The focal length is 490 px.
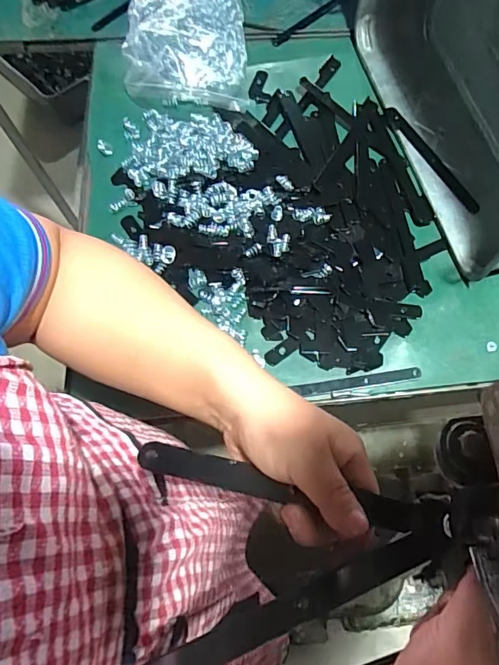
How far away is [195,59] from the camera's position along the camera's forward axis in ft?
2.32

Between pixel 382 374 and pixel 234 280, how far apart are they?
0.22 meters

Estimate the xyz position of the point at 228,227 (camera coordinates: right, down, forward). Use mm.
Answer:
(-25, -139, 645)

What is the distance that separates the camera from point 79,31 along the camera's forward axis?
78.9 centimetres

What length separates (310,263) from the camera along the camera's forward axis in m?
0.63

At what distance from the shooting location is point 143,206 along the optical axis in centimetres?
67.4

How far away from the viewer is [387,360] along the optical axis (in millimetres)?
589

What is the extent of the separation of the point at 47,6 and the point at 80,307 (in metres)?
0.71

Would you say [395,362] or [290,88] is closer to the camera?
[395,362]

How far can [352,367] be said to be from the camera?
1.943ft

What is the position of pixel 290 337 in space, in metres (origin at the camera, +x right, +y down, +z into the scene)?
(0.054, 0.005, 0.606)

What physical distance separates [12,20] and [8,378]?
789 millimetres

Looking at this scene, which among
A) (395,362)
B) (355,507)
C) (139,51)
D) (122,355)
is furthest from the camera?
(139,51)

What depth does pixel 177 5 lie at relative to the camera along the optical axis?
0.71 m

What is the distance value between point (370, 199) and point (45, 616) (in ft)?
1.91

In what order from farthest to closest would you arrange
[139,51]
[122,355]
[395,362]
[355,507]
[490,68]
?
[139,51] → [490,68] → [395,362] → [122,355] → [355,507]

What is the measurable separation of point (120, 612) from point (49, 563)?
0.276 ft

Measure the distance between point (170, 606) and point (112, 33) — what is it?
783mm

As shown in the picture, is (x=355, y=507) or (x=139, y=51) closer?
(x=355, y=507)

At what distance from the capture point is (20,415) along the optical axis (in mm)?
272

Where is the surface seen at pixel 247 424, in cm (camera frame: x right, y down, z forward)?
(0.1, 5.6, 31.3)

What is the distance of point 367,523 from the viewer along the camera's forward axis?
0.30 metres

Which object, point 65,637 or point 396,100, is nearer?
point 65,637
